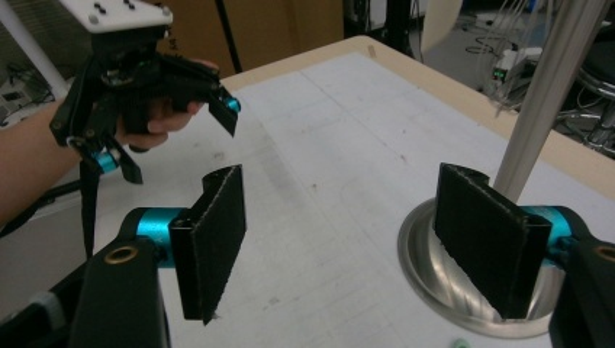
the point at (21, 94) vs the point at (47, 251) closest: The point at (47, 251)
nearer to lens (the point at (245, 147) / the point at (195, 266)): The point at (195, 266)
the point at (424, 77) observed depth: 574 mm
